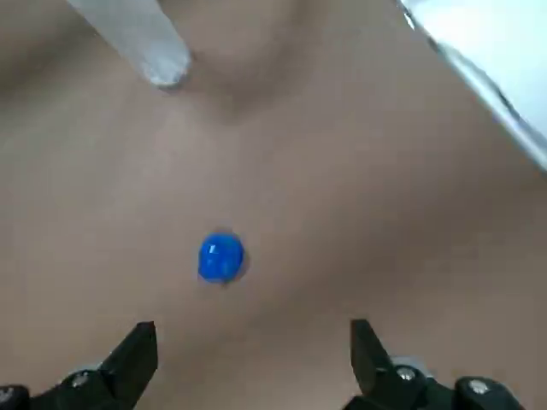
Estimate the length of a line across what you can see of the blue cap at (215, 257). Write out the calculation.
Actual size ≈ 6.6 cm
Edges: (198, 257), (246, 257)
Size in the image = 246 - 198 = 48 px
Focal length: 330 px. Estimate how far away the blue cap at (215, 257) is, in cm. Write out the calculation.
Distance = focal length × actual size / size in the image = 330 × 6.6 / 48 = 45.4 cm
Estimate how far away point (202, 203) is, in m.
0.495
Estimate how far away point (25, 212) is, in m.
0.552
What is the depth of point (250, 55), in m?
0.522
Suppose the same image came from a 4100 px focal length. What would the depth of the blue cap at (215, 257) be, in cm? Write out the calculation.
Distance = focal length × actual size / size in the image = 4100 × 6.6 / 48 = 563.8 cm
